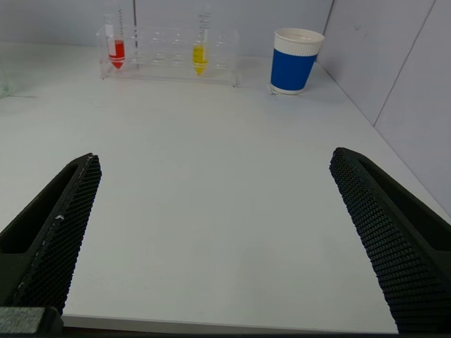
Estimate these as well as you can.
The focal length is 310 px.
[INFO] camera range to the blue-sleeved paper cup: 45.7 centimetres
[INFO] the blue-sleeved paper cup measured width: 6.2 centimetres
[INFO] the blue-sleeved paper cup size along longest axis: 11.0 centimetres
